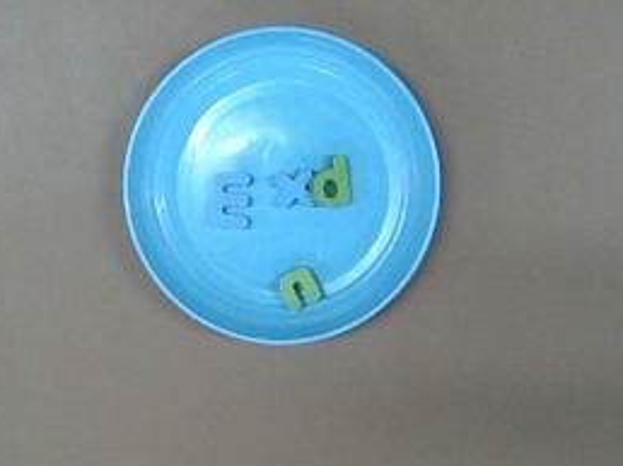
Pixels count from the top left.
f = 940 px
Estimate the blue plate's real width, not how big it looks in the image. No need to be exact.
Best guess: 8 inches.
